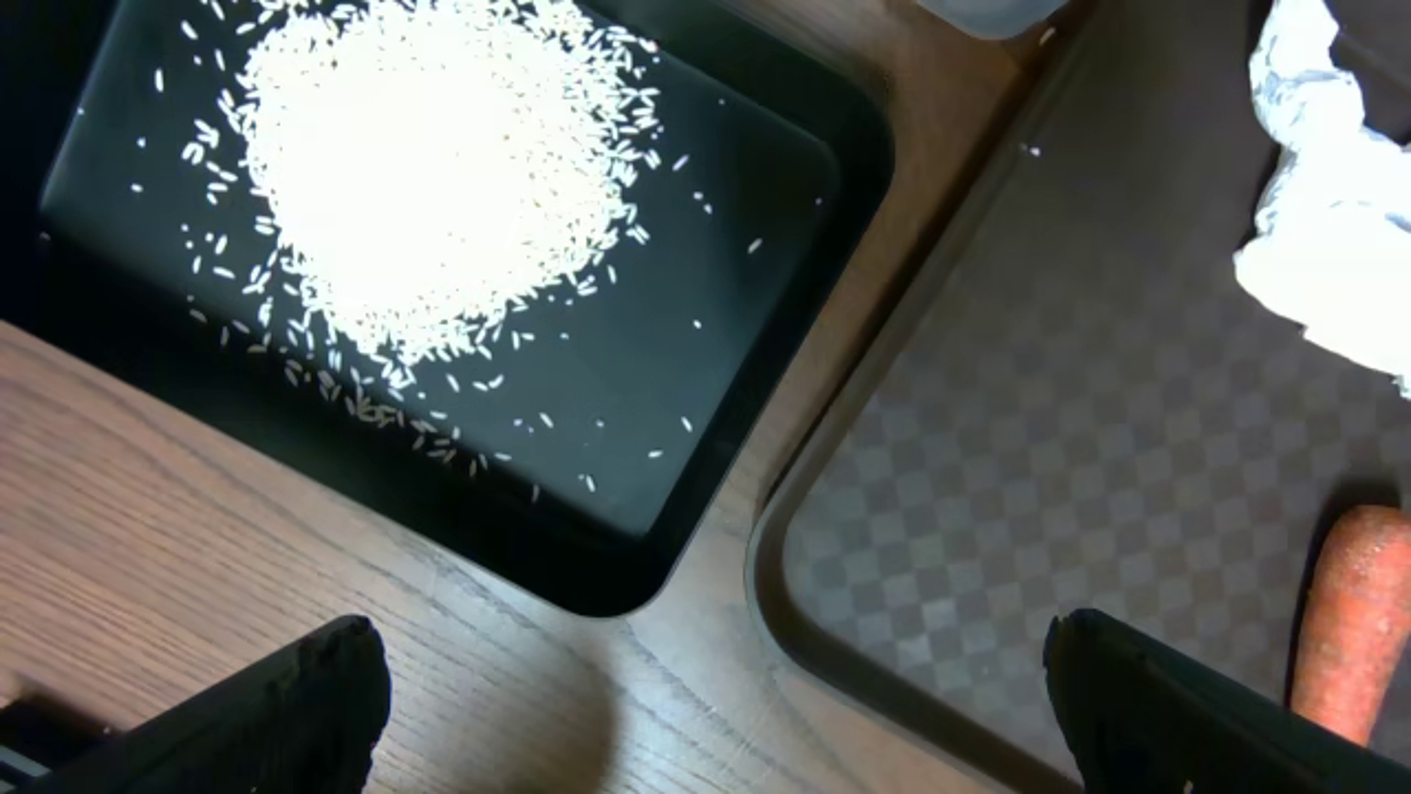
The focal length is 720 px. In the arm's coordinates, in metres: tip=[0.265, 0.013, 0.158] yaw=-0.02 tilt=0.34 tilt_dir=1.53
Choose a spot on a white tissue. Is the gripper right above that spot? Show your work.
White tissue: at (1326, 263)
Spot straight below the gripper: (705, 438)
Gap right in the picture: about 0.213 m
Gap up in the picture: about 0.065 m
Picture right, in the arm's axes = (cos(yaw), sin(yaw)) = (cos(-0.02), sin(-0.02)) = (1.000, -0.020)
Picture up, in the arm's axes = (-sin(yaw), cos(yaw)) = (0.020, 1.000)
Move = gap right * picture right + gap up * picture up = 0.213 * (1.000, -0.020) + 0.065 * (0.020, 1.000) = (0.214, 0.061) m
Goal = tip + move = (0.265, 0.013) + (0.214, 0.061) = (0.479, 0.074) m
Distance to move = sqrt(0.214^2 + 0.061^2) = 0.223 m
Lined up (within 0.02 m)? 0.223 >= 0.02, so no
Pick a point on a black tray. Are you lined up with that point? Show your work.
Black tray: at (781, 133)
Spot straight below the gripper: (705, 438)
Gap right in the picture: about 0.026 m
Gap up in the picture: about 0.107 m
Picture right, in the arm's axes = (cos(yaw), sin(yaw)) = (cos(-0.02), sin(-0.02)) = (1.000, -0.020)
Picture up, in the arm's axes = (-sin(yaw), cos(yaw)) = (0.020, 1.000)
Move = gap right * picture right + gap up * picture up = 0.026 * (1.000, -0.020) + 0.107 * (0.020, 1.000) = (0.028, 0.106) m
Goal = tip + move = (0.265, 0.013) + (0.028, 0.106) = (0.293, 0.119) m
Distance to move = sqrt(0.028^2 + 0.106^2) = 0.110 m
Lined up (within 0.02 m)? 0.110 >= 0.02, so no
